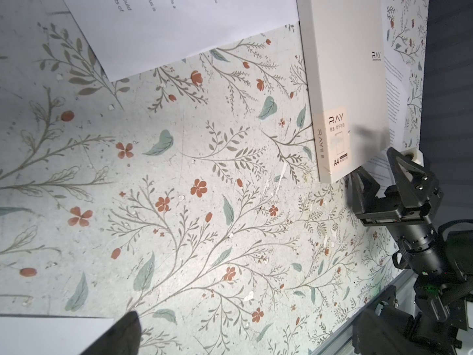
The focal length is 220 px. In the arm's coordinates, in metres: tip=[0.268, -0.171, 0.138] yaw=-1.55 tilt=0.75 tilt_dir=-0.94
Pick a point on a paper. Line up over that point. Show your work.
Paper: at (140, 36)
Spot straight below the gripper: (158, 251)
Error right in the picture: about -0.012 m
Error up in the picture: about 0.162 m
Picture right, in the arm's axes = (cos(yaw), sin(yaw)) = (cos(-1.55), sin(-1.55)) = (0.021, -1.000)
Picture up, in the arm's axes = (-sin(yaw), cos(yaw)) = (1.000, 0.021)
Move = error right * picture right + error up * picture up = -0.012 * (0.021, -1.000) + 0.162 * (1.000, 0.021) = (0.162, 0.015) m
Target = tip + move = (0.268, -0.171) + (0.162, 0.015) = (0.430, -0.156) m
Distance to move = sqrt(0.162^2 + 0.015^2) = 0.163 m
Lined up before moving (within 0.02 m)? 0.163 >= 0.02, so no
